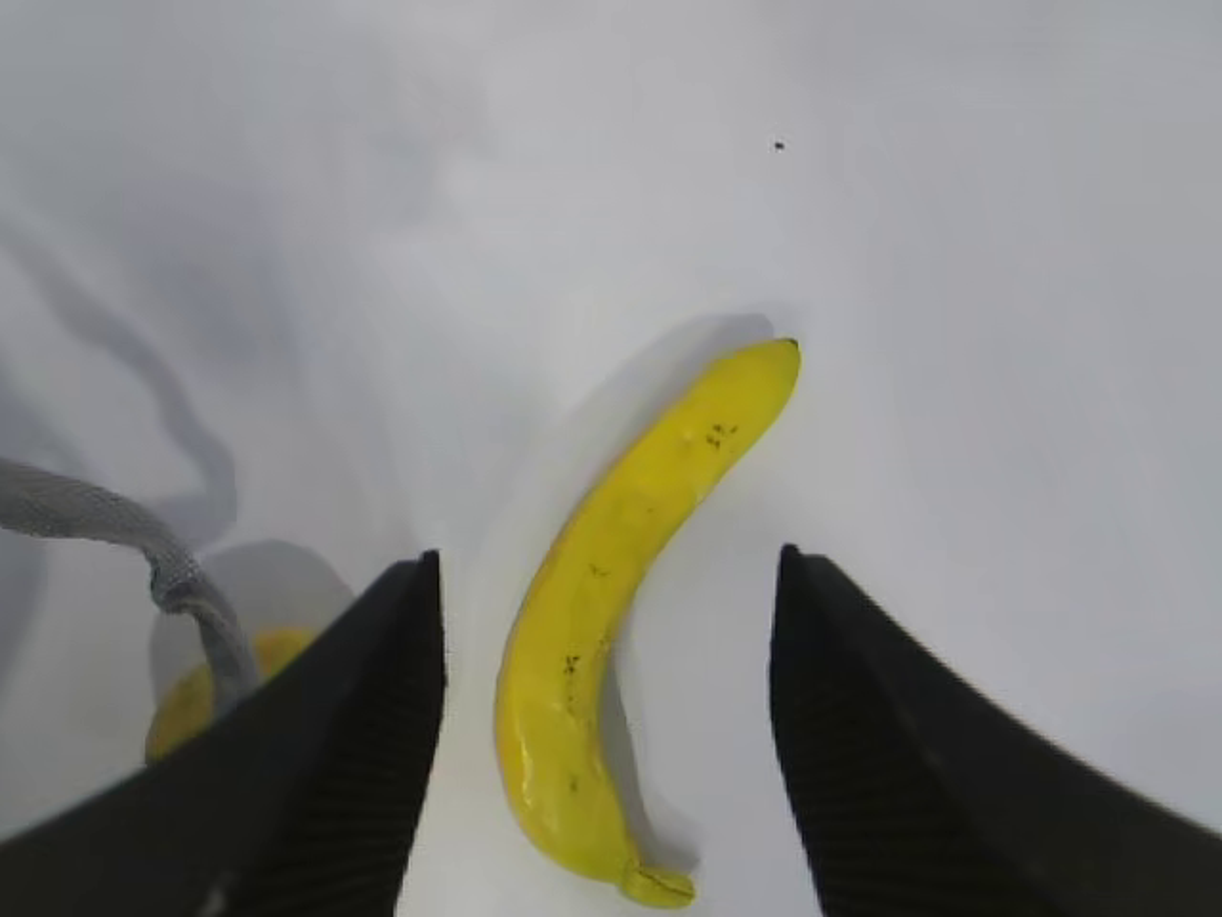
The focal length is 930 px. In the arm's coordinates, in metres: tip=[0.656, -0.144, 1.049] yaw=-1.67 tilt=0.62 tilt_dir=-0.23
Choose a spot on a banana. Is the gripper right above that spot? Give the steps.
Banana: pixel (611, 633)
Spot straight below the gripper: (539, 606)
Gap right in the picture ≈ 0.026 m
Gap up in the picture ≈ -0.009 m
Picture right, in the arm's axes = (cos(yaw), sin(yaw)) = (cos(-1.67), sin(-1.67)) = (-0.099, -0.995)
Picture up, in the arm's axes = (-sin(yaw), cos(yaw)) = (0.995, -0.099)
Move = gap right · picture right + gap up · picture up = 0.026 · (-0.099, -0.995) + (-0.009) · (0.995, -0.099) = (-0.012, -0.025) m
Goal = tip + move = (0.656, -0.144) + (-0.012, -0.025) = (0.644, -0.169) m
Distance to move = √((-0.012)² + (-0.025)²) = 0.028 m
Lined up (within 0.02 m)? 0.028 ≥ 0.02, so no
